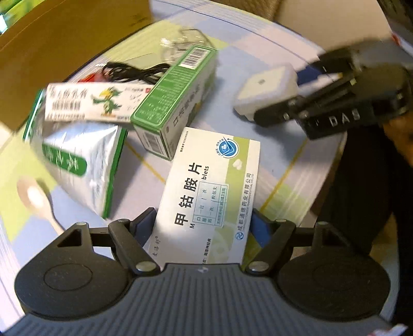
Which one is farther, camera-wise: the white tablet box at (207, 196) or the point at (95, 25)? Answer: the point at (95, 25)
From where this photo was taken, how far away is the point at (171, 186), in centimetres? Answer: 14.8 cm
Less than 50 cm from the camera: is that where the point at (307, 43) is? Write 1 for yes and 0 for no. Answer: 1
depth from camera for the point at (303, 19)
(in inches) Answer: 22.7 in
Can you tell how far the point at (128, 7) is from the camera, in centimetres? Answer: 22.8 cm
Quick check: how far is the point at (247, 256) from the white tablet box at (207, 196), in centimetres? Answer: 7.0 cm
